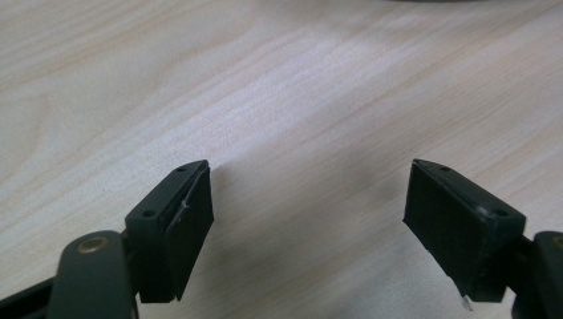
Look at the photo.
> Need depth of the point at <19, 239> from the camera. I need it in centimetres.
Close to 10.5 cm.
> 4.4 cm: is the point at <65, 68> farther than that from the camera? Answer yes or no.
yes
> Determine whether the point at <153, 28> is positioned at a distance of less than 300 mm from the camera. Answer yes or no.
yes
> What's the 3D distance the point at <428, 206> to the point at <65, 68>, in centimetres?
~13.6 cm
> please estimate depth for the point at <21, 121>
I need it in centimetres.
Around 10.7 cm.
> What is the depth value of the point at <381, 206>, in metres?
Its depth is about 0.115 m.
